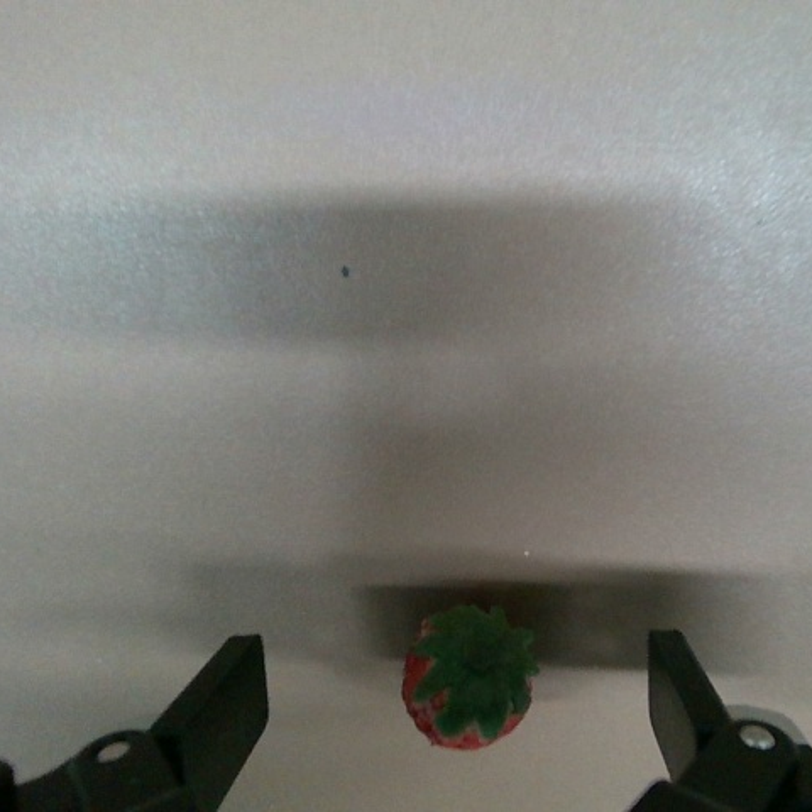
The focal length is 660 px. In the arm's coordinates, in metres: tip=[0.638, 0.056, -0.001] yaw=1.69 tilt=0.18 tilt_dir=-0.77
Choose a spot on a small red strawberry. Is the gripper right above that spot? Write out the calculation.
Small red strawberry: at (469, 669)
Spot straight below the gripper: (458, 646)
Offset right in the image ≈ 0.007 m
Offset up in the image ≈ 0.006 m (as if seen from straight overhead; perspective puts the point's pixel below the landing spot)
Image right, in the arm's axes = (cos(yaw), sin(yaw)) = (cos(1.69), sin(1.69)) = (-0.119, 0.993)
Image up, in the arm's axes = (-sin(yaw), cos(yaw)) = (-0.993, -0.119)
Move = offset right × image right + offset up × image up = 0.007 × (-0.119, 0.993) + 0.006 × (-0.993, -0.119) = (-0.007, 0.006) m
Target = tip + move = (0.638, 0.056) + (-0.007, 0.006) = (0.631, 0.062) m
Distance to move = √((-0.007)² + 0.006²) = 0.009 m
Lined up (within 0.02 m)? 0.009 < 0.02, so yes
